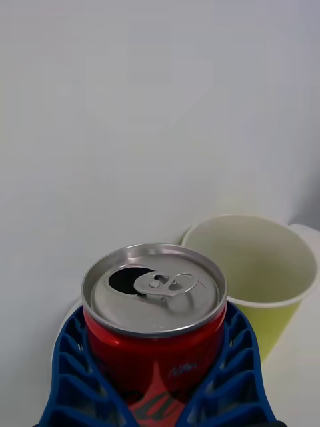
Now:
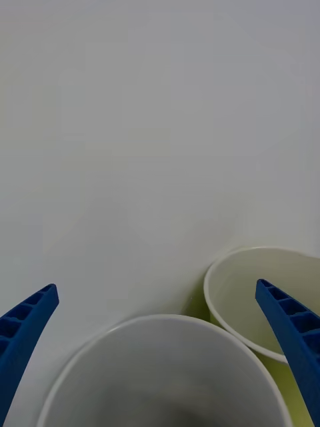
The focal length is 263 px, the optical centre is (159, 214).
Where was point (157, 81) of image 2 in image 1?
[136, 72]
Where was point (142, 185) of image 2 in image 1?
[124, 166]
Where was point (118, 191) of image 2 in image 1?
[103, 172]
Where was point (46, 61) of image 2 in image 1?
[35, 63]
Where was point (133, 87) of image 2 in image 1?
[114, 80]
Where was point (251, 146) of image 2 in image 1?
[226, 124]
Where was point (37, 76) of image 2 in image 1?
[29, 78]
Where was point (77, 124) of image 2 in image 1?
[65, 117]
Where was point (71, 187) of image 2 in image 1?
[63, 172]
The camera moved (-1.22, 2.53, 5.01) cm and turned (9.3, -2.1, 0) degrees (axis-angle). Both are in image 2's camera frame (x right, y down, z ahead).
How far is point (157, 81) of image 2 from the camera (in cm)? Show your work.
In image 1: (136, 72)
Lens distortion: small
Corrected for the turn = (136, 72) rotated by (-9.3, 2.1, 0) degrees = (147, 123)
Shift in y = 123 - 81 = 42 px
Pixels from centre = 123 - 214 = -91 px
Depth = (focal length · move down - pixels from centre · move ahead) / shift = (263 · 2.53 - (-91) · 5.01) / 42 = (665.39 - (-455.91)) / 42 = 1121.3 / 42 = 26.7 cm
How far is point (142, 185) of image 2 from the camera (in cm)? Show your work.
In image 1: (124, 166)
Lens distortion: small
Corrected for the turn = (124, 166) rotated by (-9.3, 2.1, 0) degrees = (134, 209)
Shift in y = 209 - 185 = 24 px
Pixels from centre = 209 - 214 = -5 px
Depth = (focal length · move down - pixels from centre · move ahead) / shift = (263 · 2.53 - (-5) · 5.01) / 24 = (665.39 - (-25.05)) / 24 = 690.44 / 24 = 28.8 cm
